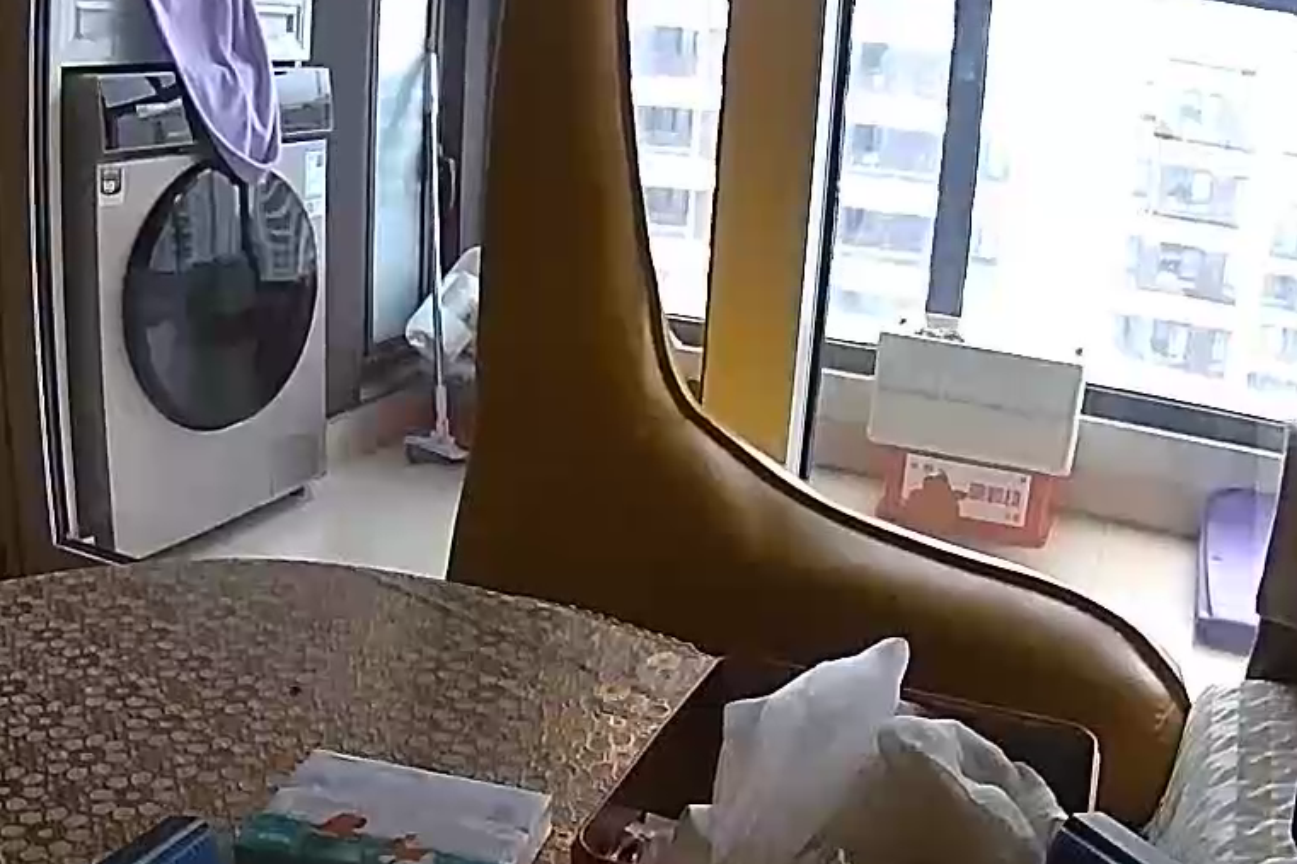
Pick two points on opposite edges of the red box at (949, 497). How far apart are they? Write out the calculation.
Real span ≈ 34.6 cm
Endpoints: (881, 485), (1054, 516)
Span in pixels = √((1054 - 881)² + (516 - 485)²) = 176 px
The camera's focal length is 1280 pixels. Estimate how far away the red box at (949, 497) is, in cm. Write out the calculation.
Distance = focal length × real span / span in pixels = 1280 × 34.6 / 176 = 251.6 cm
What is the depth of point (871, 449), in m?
2.57
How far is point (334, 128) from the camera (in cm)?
228.7
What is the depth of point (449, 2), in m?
2.69
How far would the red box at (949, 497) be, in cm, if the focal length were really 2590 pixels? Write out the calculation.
Distance = focal length × real span / span in pixels = 2590 × 34.6 / 176 = 509.2 cm
